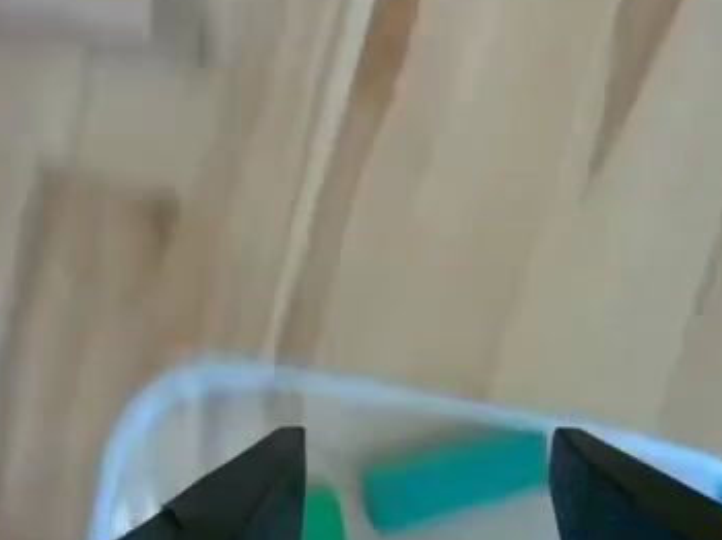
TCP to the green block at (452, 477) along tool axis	12.8 cm
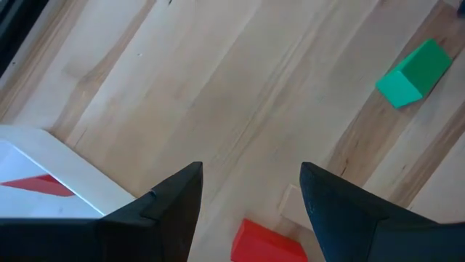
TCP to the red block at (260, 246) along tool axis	6.0 cm
